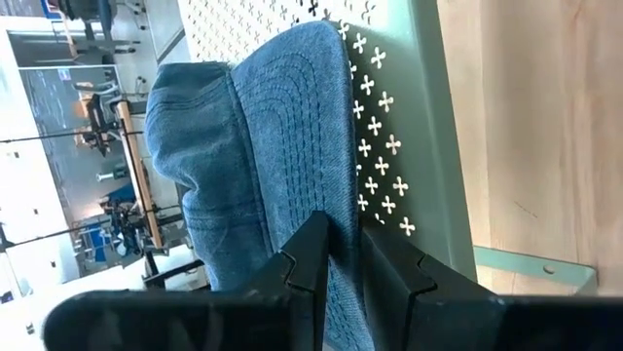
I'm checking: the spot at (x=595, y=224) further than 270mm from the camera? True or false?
false
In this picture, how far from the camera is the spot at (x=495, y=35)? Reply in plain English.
209mm, roughly.
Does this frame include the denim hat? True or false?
true
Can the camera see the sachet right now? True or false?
false
